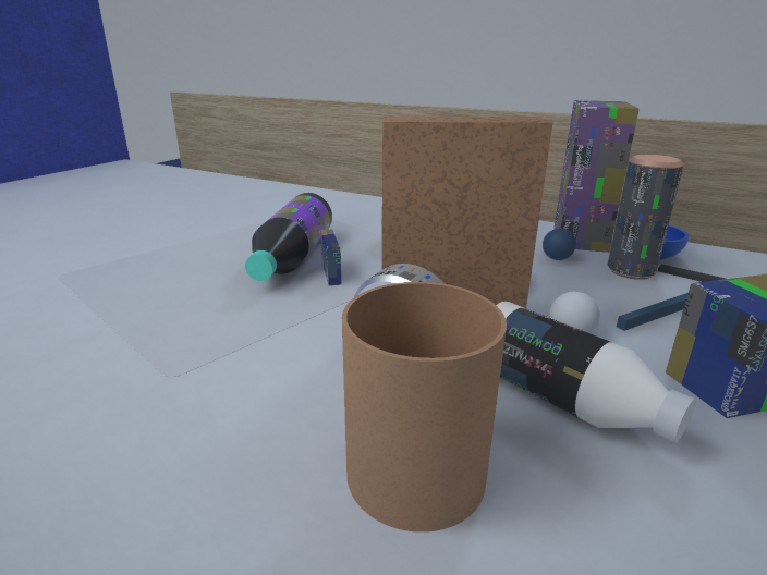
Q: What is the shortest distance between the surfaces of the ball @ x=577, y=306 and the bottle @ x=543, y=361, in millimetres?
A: 43 millimetres.
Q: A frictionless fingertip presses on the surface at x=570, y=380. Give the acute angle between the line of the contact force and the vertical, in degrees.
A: 71 degrees.
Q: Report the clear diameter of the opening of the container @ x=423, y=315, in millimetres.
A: 81 millimetres.
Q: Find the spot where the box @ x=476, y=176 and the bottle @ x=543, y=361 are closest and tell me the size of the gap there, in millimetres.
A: 30 millimetres.
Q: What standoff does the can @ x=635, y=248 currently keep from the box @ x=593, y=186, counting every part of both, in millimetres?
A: 36 millimetres.
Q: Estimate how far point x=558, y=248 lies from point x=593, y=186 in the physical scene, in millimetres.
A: 96 millimetres.
